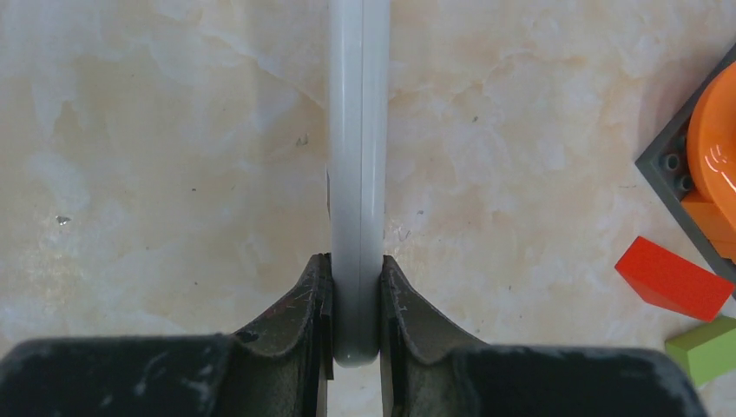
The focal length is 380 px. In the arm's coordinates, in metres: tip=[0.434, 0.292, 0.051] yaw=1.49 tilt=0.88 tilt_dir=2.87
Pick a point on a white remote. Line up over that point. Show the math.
White remote: at (356, 130)
Spot straight below the gripper: (358, 262)
Offset right in the image ≈ -0.010 m
Offset up in the image ≈ 0.042 m
Image right, in the arm's axes = (cos(yaw), sin(yaw)) = (cos(1.49), sin(1.49)) = (0.081, 0.997)
Image up, in the arm's axes = (-sin(yaw), cos(yaw)) = (-0.997, 0.081)
Move = offset right × image right + offset up × image up = -0.010 × (0.081, 0.997) + 0.042 × (-0.997, 0.081) = (-0.043, -0.007) m
New position = tip + move = (0.434, 0.292) + (-0.043, -0.007) = (0.391, 0.285) m
Distance to move = √((-0.043)² + (-0.007)²) = 0.044 m
Lined up before the move (within 0.02 m)? 0.044 ≥ 0.02, so no
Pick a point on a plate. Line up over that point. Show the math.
Plate: at (717, 143)
Spot straight below the gripper: (358, 262)
Offset right in the image ≈ 0.191 m
Offset up in the image ≈ 0.056 m
Image right, in the arm's axes = (cos(yaw), sin(yaw)) = (cos(1.49), sin(1.49)) = (0.081, 0.997)
Image up, in the arm's axes = (-sin(yaw), cos(yaw)) = (-0.997, 0.081)
Move = offset right × image right + offset up × image up = 0.191 × (0.081, 0.997) + 0.056 × (-0.997, 0.081) = (-0.040, 0.195) m
New position = tip + move = (0.434, 0.292) + (-0.040, 0.195) = (0.394, 0.487) m
Distance to move = √((-0.040)² + 0.195²) = 0.199 m
Lined up before the move (within 0.02 m)? 0.199 ≥ 0.02, so no
